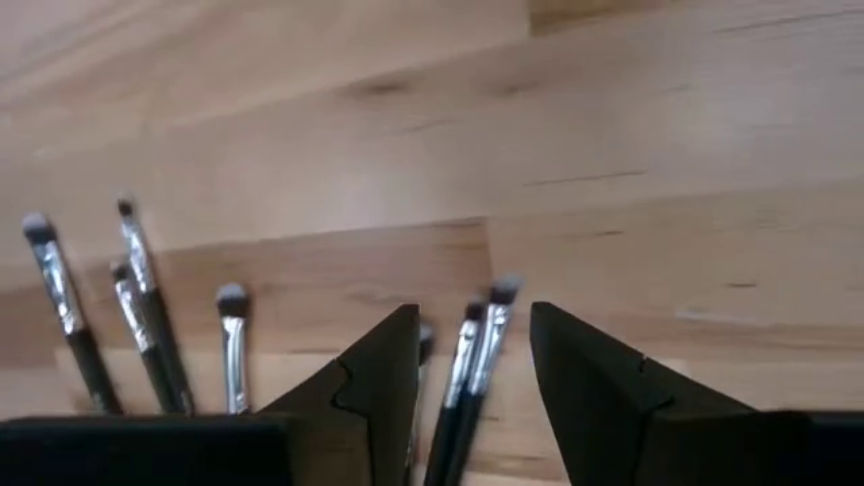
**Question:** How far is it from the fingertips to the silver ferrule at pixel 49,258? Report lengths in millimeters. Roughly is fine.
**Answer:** Roughly 208 millimeters.

